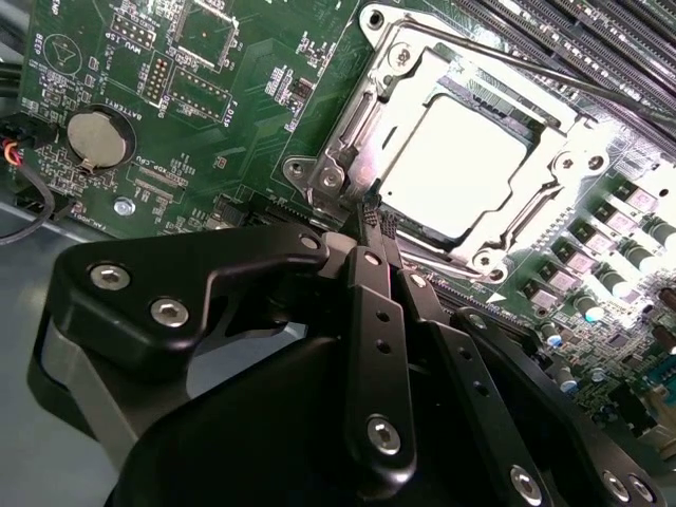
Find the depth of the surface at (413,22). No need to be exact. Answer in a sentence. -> From where the picture was taken, the surface at (413,22) is about 5 inches away.
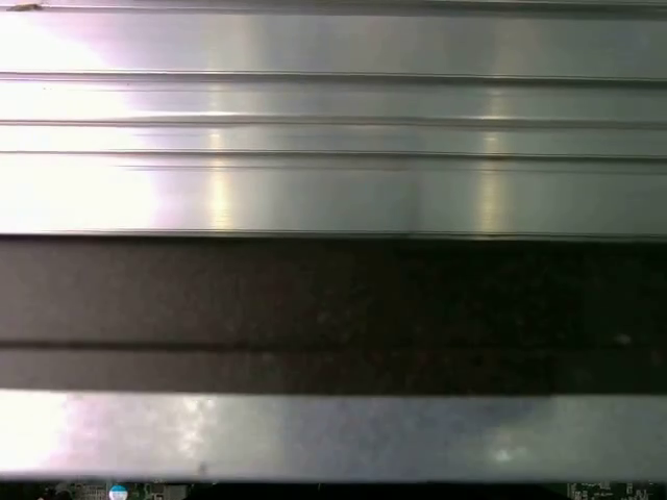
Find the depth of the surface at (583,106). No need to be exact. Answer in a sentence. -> From where the picture was taken, the surface at (583,106) is about 8 inches away.
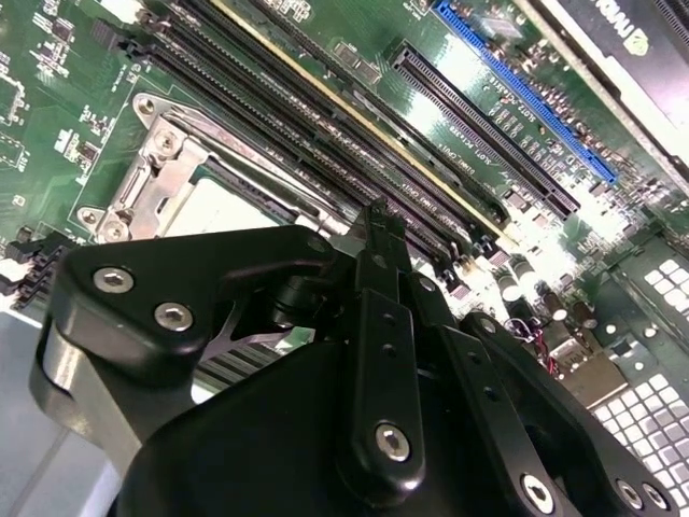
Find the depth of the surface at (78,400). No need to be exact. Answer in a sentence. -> From where the picture was taken, the surface at (78,400) is about 3 inches away.
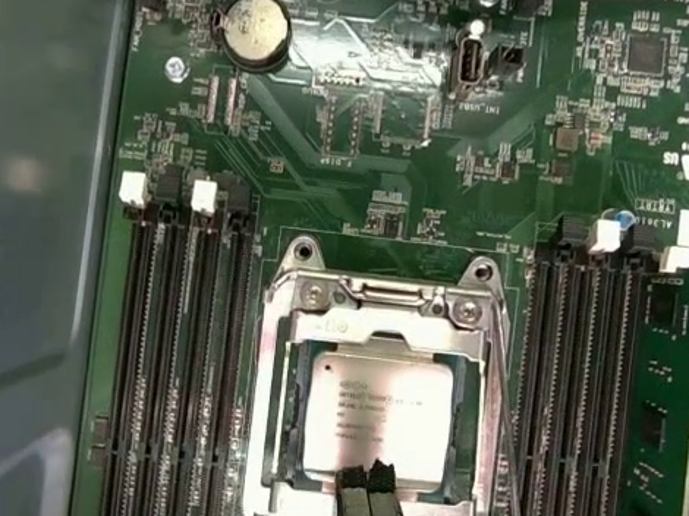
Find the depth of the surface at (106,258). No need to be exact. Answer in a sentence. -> From where the picture was taken, the surface at (106,258) is about 7 inches away.
